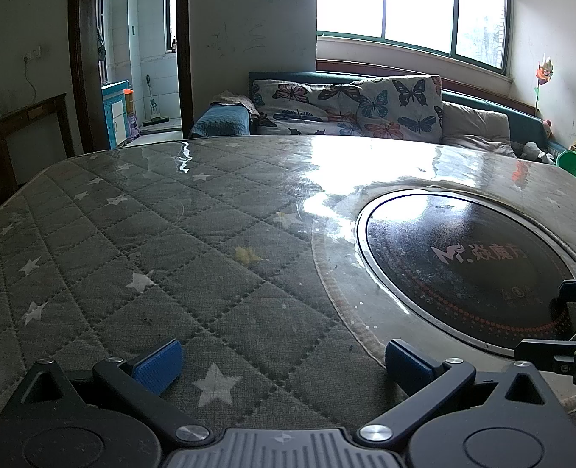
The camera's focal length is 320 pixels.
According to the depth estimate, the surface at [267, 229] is 26 centimeters from the camera.
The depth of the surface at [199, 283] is 20 centimeters.
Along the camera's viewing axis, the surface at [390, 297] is 20 centimeters out.
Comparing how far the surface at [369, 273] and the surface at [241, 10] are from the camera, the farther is the surface at [241, 10].
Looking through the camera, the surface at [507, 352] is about 15 centimeters away.
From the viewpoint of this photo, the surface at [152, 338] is 16 centimeters away.
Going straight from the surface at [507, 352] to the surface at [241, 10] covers 204 centimeters.
